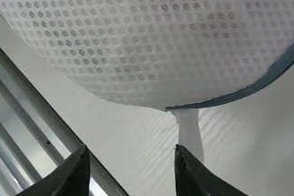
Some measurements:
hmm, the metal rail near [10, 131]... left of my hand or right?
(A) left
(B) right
(A) left
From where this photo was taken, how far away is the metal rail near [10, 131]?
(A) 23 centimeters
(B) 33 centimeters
(B) 33 centimeters
